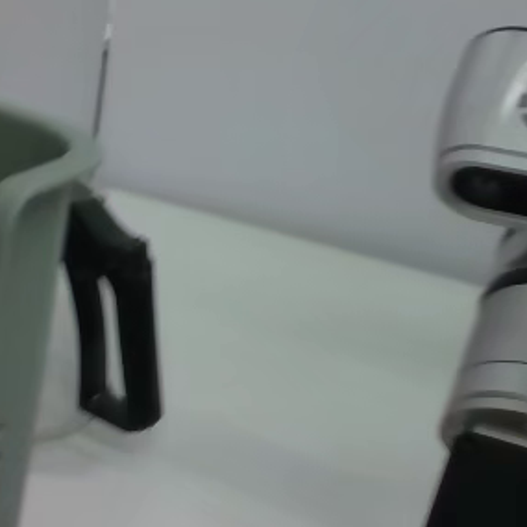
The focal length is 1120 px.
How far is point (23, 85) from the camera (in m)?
0.80
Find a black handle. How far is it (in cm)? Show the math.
Position in the image: (98, 248)
Opposite edges: (105, 205), (119, 428)
Size in pixels = √((119 - 105)² + (428 - 205)²) = 223 px
Physical size ≈ 10.3 cm
Distance = focal length × physical size / size in pixels = 1120 × 10.3 / 223 = 51.7 cm
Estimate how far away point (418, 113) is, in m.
0.85
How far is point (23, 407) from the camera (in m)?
0.32
